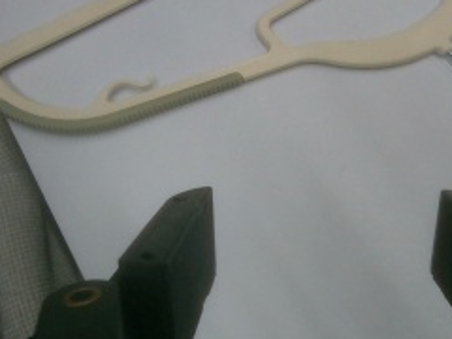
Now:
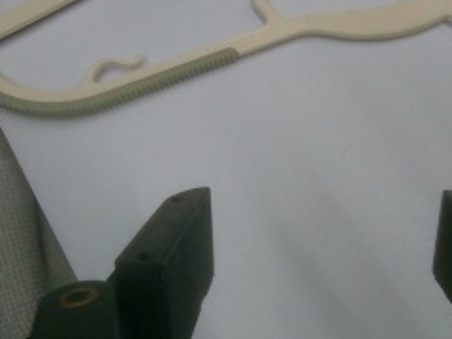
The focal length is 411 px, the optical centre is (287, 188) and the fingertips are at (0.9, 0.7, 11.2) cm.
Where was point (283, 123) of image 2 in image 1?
[283, 143]
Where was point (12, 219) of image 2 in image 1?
[21, 228]
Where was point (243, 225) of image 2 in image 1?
[244, 233]
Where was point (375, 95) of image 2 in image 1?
[369, 119]
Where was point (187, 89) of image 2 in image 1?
[195, 110]
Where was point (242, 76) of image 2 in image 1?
[246, 98]
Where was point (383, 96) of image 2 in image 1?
[376, 121]
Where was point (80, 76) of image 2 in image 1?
[94, 95]
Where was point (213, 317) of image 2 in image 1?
[215, 319]
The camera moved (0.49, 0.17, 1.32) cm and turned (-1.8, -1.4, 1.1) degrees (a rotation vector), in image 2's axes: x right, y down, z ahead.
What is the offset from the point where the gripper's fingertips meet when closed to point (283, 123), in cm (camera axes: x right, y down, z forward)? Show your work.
Match in image 1: (283, 143)
Lens distortion: small
Without the rotation = (283, 143) rotated by (1.8, 1.4, -1.1) degrees = (292, 130)
Parallax in x = 292 - 283 = 9 px, too small to triangulate
Depth by eye: about 18.7 cm
Right of the camera = (x - centre x) * depth / focal length = (283 - 287) * 18.7 / 411 = -0.2 cm
Down from the camera = (y - centre y) * depth / focal length = (123 - 188) * 18.7 / 411 = -3.0 cm
Offset = (right, down, depth) - fingertips = (-0.2, -3.0, 18.7) - (0.9, 0.7, 11.2) = (-1.1, -3.7, 7.5) cm
Between the fingers? no
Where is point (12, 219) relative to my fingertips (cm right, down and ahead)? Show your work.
Match in image 1: (21, 228)
Lens distortion: small
Without the rotation = (21, 228) rotated by (1.8, 1.4, -1.1) degrees = (36, 219)
Parallax in x = 36 - 12 = 24 px
Pixels from centre = 36 - 287 = -251 px
Depth = (focal length * move right - pixels from centre * move ahead) / parallax = (411 * 0.49 - (-251) * 1.32) / 24 = (201.39 - (-331.32)) / 24 = 532.71 / 24 = 22.2 cm
Right of the camera = (x - centre x) * depth / focal length = (12 - 287) * 22.2 / 411 = -14.9 cm
Down from the camera = (y - centre y) * depth / focal length = (219 - 188) * 22.2 / 411 = 1.7 cm
Offset = (right, down, depth) - fingertips = (-14.9, 1.7, 22.2) - (0.9, 0.7, 11.2) = (-15.8, 1.0, 11.0) cm
Between the fingers? no
